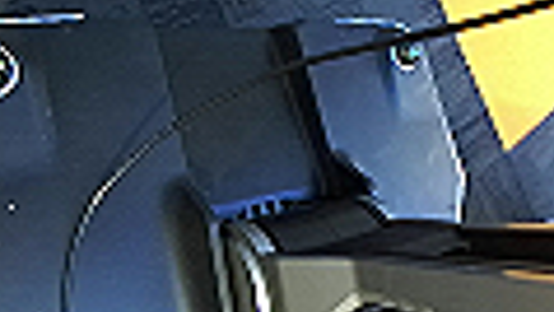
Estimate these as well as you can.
**Question:** Tell me which of the spot at pixel 81,72 and the spot at pixel 542,132 sits nearer to the lens. Tell me briefly.
**Answer:** The spot at pixel 81,72 is closest.

**Question:** depth of the spot at pixel 155,95
Roughly is fine. Tell me briefly.
**Answer:** The camera is 0.44 meters from the spot at pixel 155,95.

**Question:** What's the range from the camera to the spot at pixel 53,34? Roughly is fine. Tell me briefly.
**Answer:** It's 0.40 meters away.

**Question:** Is the camera more than 0.2 meters away from the spot at pixel 16,165? (yes/no)
**Answer:** yes

**Question:** What's the distance from my viewpoint to the spot at pixel 81,76? Roughly is fine. Tell me briefly.
**Answer:** Maybe 0.40 meters.

**Question:** From the camera, how far is the spot at pixel 67,221? Roughly is fine. Tell me briefly.
**Answer:** It's about 0.36 meters away.

**Question:** Estimate how far the spot at pixel 155,95 lies from the spot at pixel 53,34 in the physical scene. Roughly is fine. Tell me briefly.
**Answer:** About 0.11 meters, straight-line.

**Question:** how far between the spot at pixel 81,76 and the spot at pixel 67,221
Roughly is fine. Tell me briefly.
**Answer:** ~0.15 meters

